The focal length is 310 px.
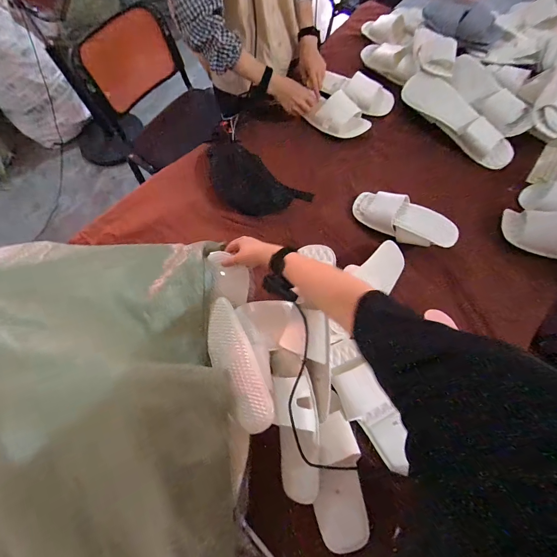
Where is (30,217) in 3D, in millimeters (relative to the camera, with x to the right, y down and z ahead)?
(-1383, -338, 1735)

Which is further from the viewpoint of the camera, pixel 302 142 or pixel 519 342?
pixel 302 142

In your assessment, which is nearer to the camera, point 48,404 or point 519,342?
point 48,404

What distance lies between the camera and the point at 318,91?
0.933 metres

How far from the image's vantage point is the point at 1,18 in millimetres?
1617

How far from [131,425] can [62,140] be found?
199.4 cm

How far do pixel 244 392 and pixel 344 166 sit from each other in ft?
2.253

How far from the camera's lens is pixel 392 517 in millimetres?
565

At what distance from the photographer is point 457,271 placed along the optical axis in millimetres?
723

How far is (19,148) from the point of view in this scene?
1.862 meters

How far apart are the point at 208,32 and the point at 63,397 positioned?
828 mm

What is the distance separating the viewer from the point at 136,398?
47.6 centimetres

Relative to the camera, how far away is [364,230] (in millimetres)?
782

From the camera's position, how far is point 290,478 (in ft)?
1.985

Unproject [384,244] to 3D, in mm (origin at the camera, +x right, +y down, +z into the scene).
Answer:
(248, -79, 727)

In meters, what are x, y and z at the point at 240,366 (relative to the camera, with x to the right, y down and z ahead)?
(-0.072, 0.164, 0.578)

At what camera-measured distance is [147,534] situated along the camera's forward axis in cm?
44.2

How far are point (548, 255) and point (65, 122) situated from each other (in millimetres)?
2349

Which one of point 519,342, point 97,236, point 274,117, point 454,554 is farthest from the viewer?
point 274,117

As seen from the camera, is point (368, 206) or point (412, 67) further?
point (412, 67)

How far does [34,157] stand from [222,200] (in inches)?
67.76

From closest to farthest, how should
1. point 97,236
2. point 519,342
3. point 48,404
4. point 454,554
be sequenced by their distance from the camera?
point 48,404 → point 454,554 → point 519,342 → point 97,236

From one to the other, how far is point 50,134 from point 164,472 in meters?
2.155
